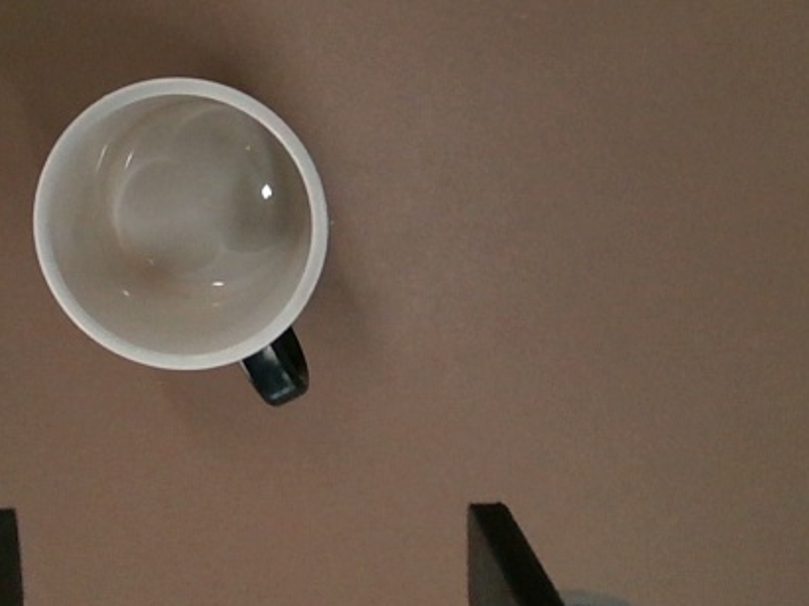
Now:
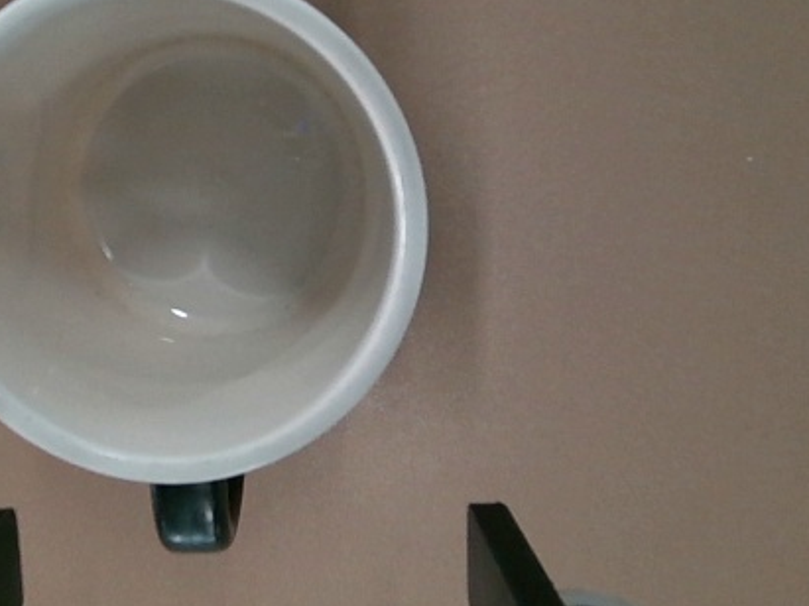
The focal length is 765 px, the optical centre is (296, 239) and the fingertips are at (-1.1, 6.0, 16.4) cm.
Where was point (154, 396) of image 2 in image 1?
[222, 324]
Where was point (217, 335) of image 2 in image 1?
[248, 285]
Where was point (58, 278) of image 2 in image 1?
[139, 291]
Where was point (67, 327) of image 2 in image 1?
[158, 312]
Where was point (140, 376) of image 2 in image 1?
[211, 319]
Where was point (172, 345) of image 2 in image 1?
[220, 305]
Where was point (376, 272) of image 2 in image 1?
[308, 209]
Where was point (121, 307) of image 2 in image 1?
[184, 296]
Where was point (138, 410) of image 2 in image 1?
[217, 332]
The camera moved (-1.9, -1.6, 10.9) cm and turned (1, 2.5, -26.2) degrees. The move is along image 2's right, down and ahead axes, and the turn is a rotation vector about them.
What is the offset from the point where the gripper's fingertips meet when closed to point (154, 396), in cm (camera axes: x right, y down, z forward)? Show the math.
Match in image 1: (222, 324)
Lens distortion: small
With the camera's turn undone = (222, 324) rotated by (-1, -2.5, 26.2) degrees = (156, 288)
Parallax in y = 288 - 396 = -108 px
Pixels from centre = 288 - 239 = 49 px
Depth = (focal length · move down - pixels from centre · move ahead) / parallax = (765 · (-1.6) - 49 · 10.9) / (-108) = (-1224 - 534.1) / (-108) = -1758.1 / (-108) = 16.3 cm
Right of the camera = (x - centre x) · depth / focal length = (154 - 296) · 16.3 / 765 = -3.0 cm
Down from the camera = (y - centre y) · depth / focal length = (396 - 239) · 16.3 / 765 = 3.3 cm
From the fingertips = (right, down, depth) - fingertips = (-3.0, 3.3, 16.3) - (-1.1, 6.0, 16.4) = (-1.9, -2.7, -0.1) cm
Between the fingers? no
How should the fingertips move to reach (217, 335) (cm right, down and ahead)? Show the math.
Match in image 1: (248, 285)
Lens distortion: small
With the camera's turn undone = (248, 285) rotated by (-1, -2.5, 26.2) degrees = (197, 265)
Parallax in y = 265 - 335 = -70 px
Pixels from centre = 265 - 239 = 26 px
Depth = (focal length · move down - pixels from centre · move ahead) / parallax = (765 · (-1.6) - 26 · 10.9) / (-70) = (-1224 - 283.4) / (-70) = -1507.4 / (-70) = 21.5 cm
Right of the camera = (x - centre x) · depth / focal length = (217 - 296) · 21.5 / 765 = -2.2 cm
Down from the camera = (y - centre y) · depth / focal length = (335 - 239) · 21.5 / 765 = 2.7 cm
From the fingertips = (right, down, depth) - fingertips = (-2.2, 2.7, 21.5) - (-1.1, 6.0, 16.4) = (-1.1, -3.3, 5.1) cm
Between the fingers? no
